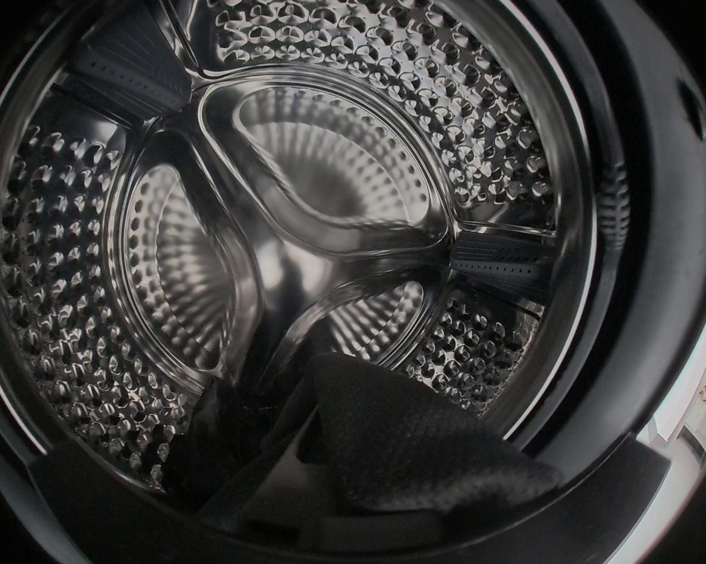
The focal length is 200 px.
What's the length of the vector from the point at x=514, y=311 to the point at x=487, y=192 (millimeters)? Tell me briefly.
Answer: Around 158 mm.
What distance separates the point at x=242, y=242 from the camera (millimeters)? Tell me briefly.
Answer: 198 mm from the camera.
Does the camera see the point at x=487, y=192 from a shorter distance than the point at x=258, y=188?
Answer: No.
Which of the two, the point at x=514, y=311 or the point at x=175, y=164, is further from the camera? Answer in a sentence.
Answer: The point at x=514, y=311 is more distant.
